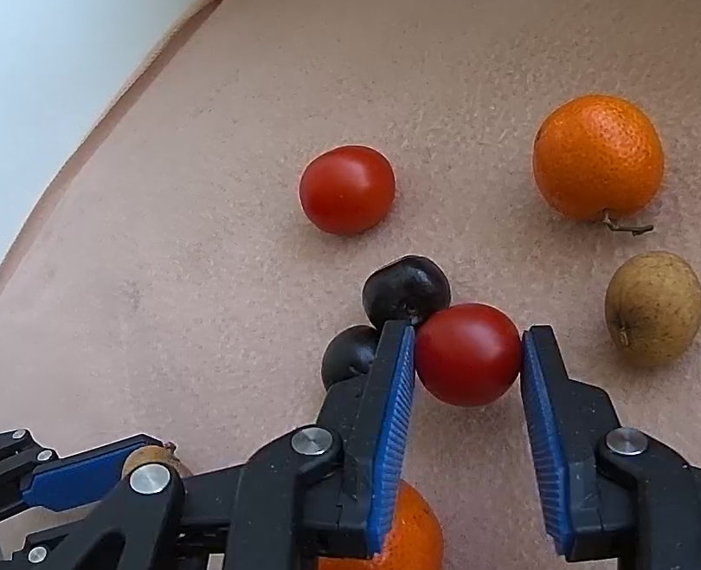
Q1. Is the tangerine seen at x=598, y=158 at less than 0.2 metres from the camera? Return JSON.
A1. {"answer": true}

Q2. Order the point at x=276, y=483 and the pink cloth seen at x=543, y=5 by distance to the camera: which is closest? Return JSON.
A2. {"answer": "point at x=276, y=483"}

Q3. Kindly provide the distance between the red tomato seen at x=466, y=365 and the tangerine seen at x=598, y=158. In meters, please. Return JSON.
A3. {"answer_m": 0.060}

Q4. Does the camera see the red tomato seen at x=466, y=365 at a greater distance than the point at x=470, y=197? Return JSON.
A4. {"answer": false}

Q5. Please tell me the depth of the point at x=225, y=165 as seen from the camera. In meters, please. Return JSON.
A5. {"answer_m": 0.246}

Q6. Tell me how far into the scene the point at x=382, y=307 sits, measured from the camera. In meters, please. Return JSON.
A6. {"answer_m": 0.149}

